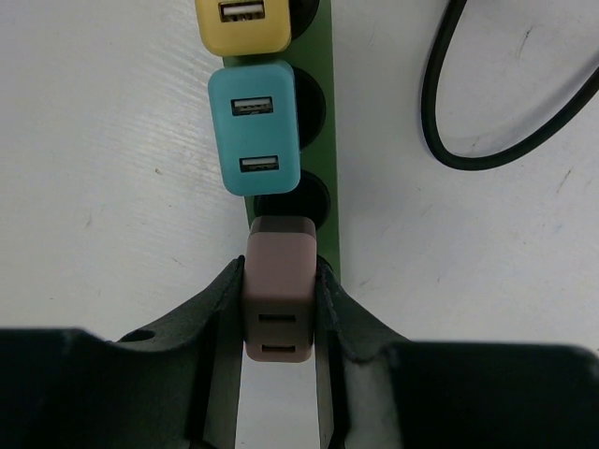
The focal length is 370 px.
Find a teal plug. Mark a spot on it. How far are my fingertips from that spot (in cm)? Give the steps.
Where the fingertips would meet: pixel (283, 270), depth ≈ 14.9 cm
Teal plug: pixel (253, 97), depth ≈ 11.0 cm
Forward = object depth - fingertip depth = 11.0 - 14.9 = -3.9 cm
Right of the fingertips ≈ -0.8 cm
Down from the fingertips ≈ -5.6 cm
Distance = √(forward² + right² + down²) = √((-3.9)² + (-0.8)² + (-5.6)²) = 6.9 cm
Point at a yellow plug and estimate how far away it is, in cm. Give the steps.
Pixel: (236, 27)
Opposite edges: (199, 28), (290, 28)
Size in the image = 290 - 199 = 91 px
True size ≈ 2.6 cm
Distance from the camera = focal length · true size / size in the image = 370 · 2.6 / 91 = 10.6 cm
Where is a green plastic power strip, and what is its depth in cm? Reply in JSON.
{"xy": [309, 53], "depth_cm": 15.0}
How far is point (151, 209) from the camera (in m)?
0.206
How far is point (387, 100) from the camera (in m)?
0.188
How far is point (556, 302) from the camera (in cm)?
25.9
